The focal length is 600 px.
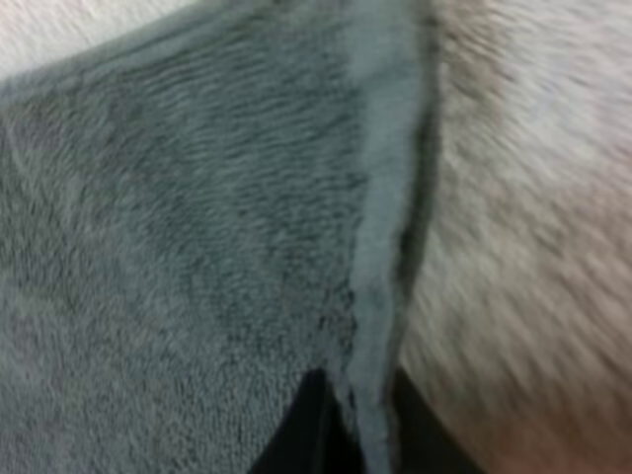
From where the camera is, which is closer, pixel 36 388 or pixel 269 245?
pixel 269 245

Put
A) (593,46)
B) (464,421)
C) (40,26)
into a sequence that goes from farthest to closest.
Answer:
(40,26) > (464,421) > (593,46)

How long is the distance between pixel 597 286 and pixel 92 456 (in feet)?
0.459

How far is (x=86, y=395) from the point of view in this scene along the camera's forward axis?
0.553 ft

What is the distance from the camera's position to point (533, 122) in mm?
99

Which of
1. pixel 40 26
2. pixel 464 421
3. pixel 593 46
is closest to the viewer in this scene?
pixel 593 46

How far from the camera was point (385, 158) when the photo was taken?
0.112 metres

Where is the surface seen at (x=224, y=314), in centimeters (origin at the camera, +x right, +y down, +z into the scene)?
(-2.3, 1.6, 13.9)

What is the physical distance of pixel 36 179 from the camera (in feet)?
0.536

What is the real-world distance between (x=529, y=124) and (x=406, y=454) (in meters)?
0.058

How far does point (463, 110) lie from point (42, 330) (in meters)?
0.135

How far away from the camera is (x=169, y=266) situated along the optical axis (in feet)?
0.480

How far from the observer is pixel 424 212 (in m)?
0.109

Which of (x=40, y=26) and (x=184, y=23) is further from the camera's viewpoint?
(x=40, y=26)

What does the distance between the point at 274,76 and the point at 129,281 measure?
0.223 ft

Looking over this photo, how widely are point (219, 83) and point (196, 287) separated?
4.8cm

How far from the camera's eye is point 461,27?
0.102m

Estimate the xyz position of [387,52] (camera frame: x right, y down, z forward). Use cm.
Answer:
(1.1, -3.4, 10.6)

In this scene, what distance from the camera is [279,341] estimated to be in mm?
131

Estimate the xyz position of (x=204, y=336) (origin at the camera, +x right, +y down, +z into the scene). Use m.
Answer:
(-0.028, 0.022, 0.144)

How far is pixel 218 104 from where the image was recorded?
12.8cm

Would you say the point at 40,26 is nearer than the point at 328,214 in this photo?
No
